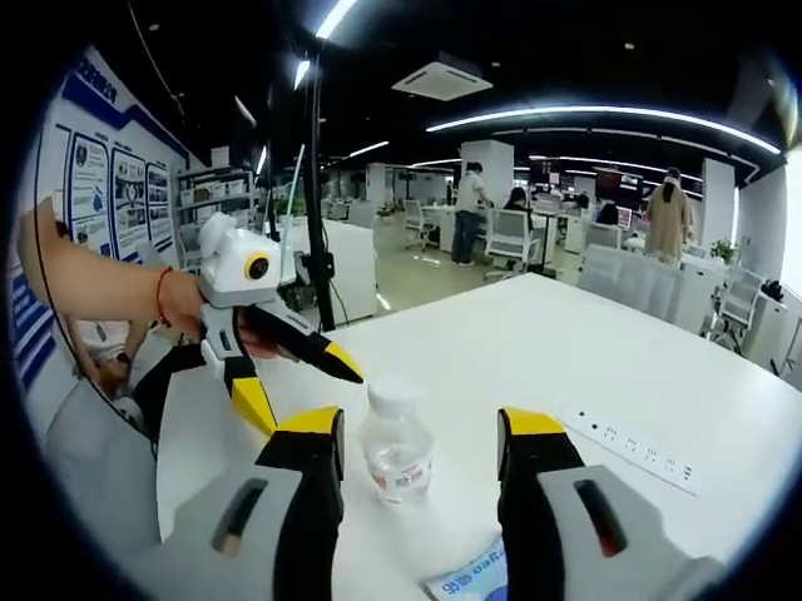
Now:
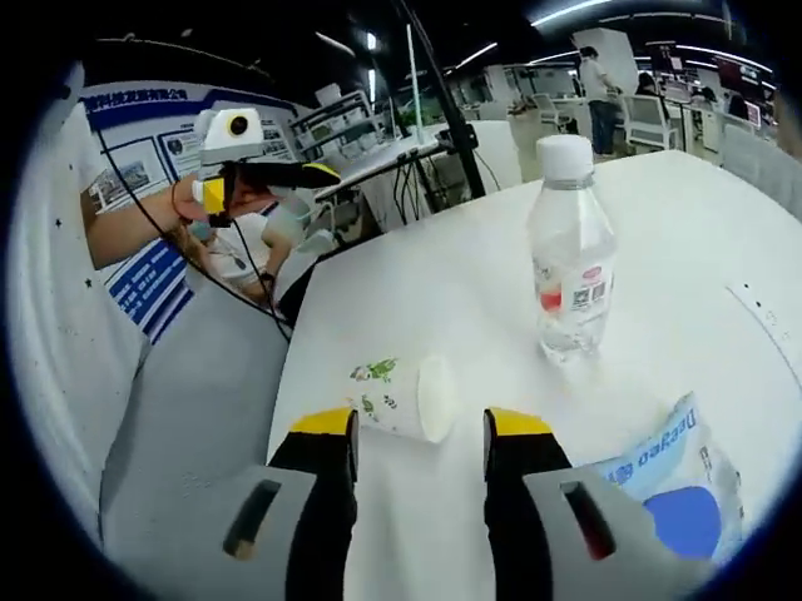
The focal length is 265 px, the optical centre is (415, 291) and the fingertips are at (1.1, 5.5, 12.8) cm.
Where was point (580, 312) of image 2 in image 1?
[403, 487]
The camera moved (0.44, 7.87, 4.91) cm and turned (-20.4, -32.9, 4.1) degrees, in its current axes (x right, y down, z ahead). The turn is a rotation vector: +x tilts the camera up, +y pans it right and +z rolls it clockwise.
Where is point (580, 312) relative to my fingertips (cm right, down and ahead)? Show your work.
In image 1: (403, 487)
Lens distortion: too large to triangulate
Depth by eye ≈ 14.4 cm
Right of the camera ≈ 10.5 cm
Down from the camera ≈ 1.3 cm
From the fingertips = (right, down, depth) - fingertips = (10.5, 1.3, 14.4) - (1.1, 5.5, 12.8) = (9.4, -4.2, 1.6) cm
Between the fingers? no
